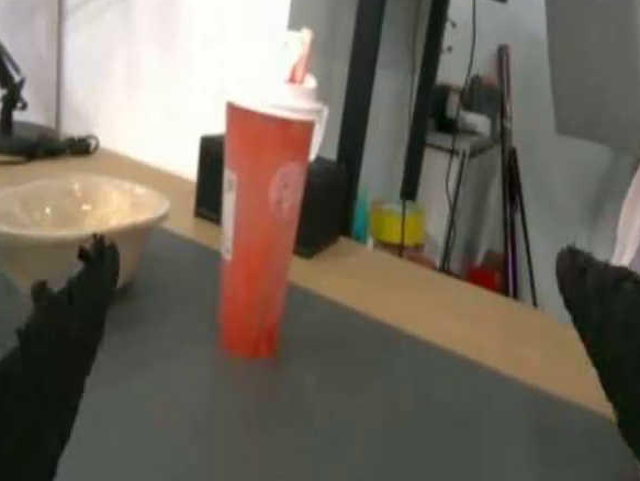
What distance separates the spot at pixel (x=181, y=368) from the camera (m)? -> 0.451
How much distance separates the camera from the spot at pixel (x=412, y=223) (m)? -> 1.114
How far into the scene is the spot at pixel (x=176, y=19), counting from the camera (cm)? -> 97.2
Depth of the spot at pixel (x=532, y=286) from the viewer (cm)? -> 271.0
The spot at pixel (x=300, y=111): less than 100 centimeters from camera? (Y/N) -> Y
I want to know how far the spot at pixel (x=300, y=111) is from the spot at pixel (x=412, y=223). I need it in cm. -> 71.2
